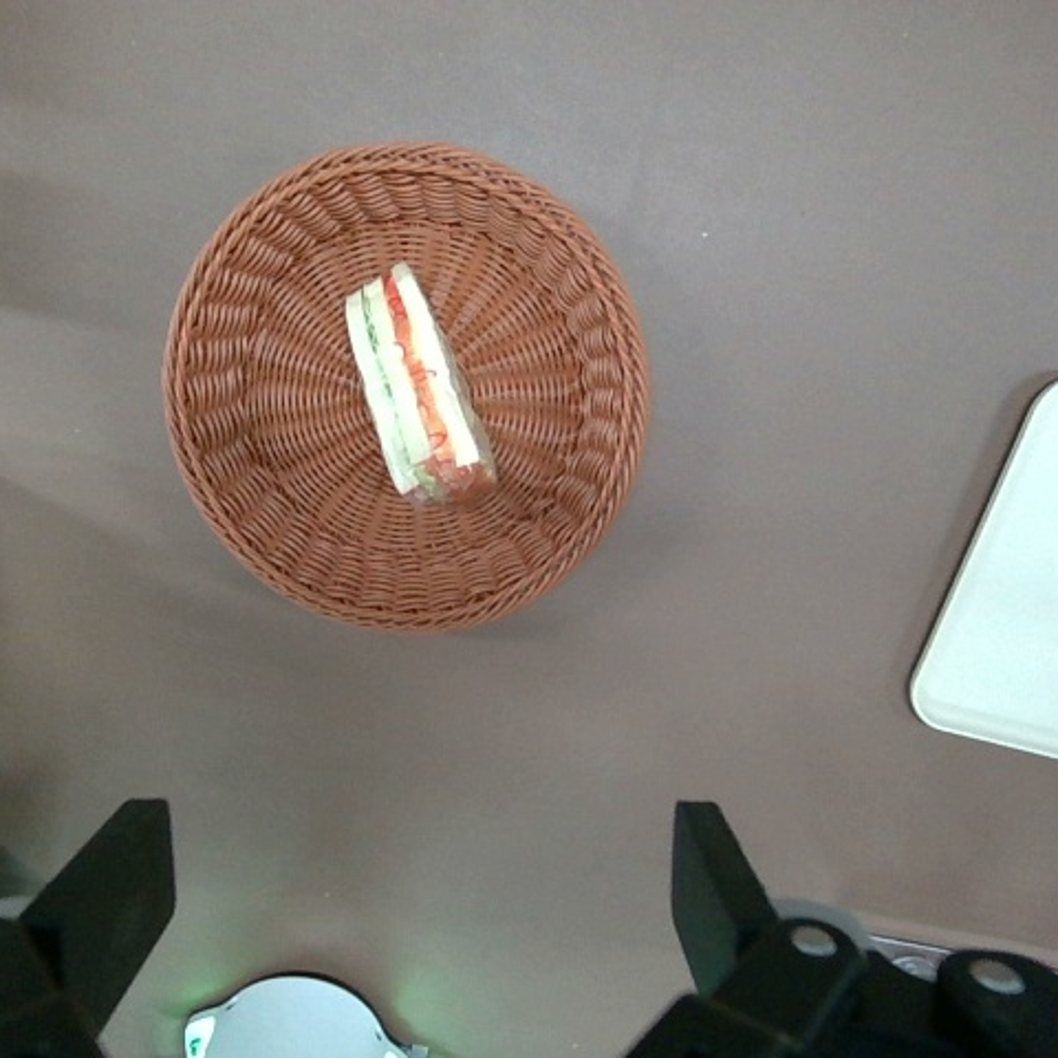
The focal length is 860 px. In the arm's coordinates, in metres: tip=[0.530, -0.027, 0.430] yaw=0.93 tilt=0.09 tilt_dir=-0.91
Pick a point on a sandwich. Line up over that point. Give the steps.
Sandwich: at (417, 395)
Spot straight below the gripper: (480, 492)
Offset right in the image ≈ -0.034 m
Offset up in the image ≈ 0.053 m
Image right, in the arm's axes = (cos(yaw), sin(yaw)) = (cos(0.93), sin(0.93)) = (0.598, 0.802)
Image up, in the arm's axes = (-sin(yaw), cos(yaw)) = (-0.802, 0.598)
Move = offset right × image right + offset up × image up = -0.034 × (0.598, 0.802) + 0.053 × (-0.802, 0.598) = (-0.063, 0.004) m
New position = tip + move = (0.530, -0.027) + (-0.063, 0.004) = (0.467, -0.023) m
Distance to move = √((-0.063)² + 0.004²) = 0.063 m
Lined up before moving (within 0.02 m)? 0.063 ≥ 0.02, so no
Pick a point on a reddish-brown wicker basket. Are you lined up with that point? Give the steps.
Reddish-brown wicker basket: at (265, 505)
Spot straight below the gripper: (480, 492)
Offset right in the image ≈ -0.146 m
Offset up in the image ≈ -0.024 m
Image right, in the arm's axes = (cos(yaw), sin(yaw)) = (cos(0.93), sin(0.93)) = (0.598, 0.802)
Image up, in the arm's axes = (-sin(yaw), cos(yaw)) = (-0.802, 0.598)
Move = offset right × image right + offset up × image up = -0.146 × (0.598, 0.802) + (-0.024) × (-0.802, 0.598) = (-0.068, -0.131) m
New position = tip + move = (0.530, -0.027) + (-0.068, -0.131) = (0.462, -0.158) m
Distance to move = √((-0.068)² + (-0.131)²) = 0.148 m
Lined up (within 0.02 m)? 0.148 ≥ 0.02, so no
